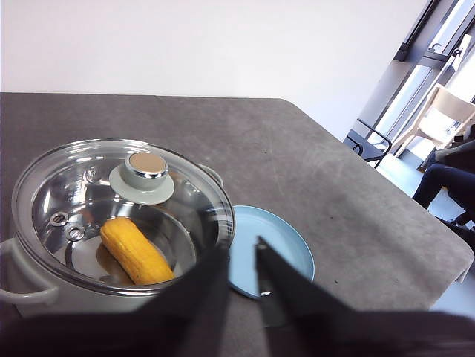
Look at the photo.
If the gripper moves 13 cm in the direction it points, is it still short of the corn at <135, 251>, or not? Yes
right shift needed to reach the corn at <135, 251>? No
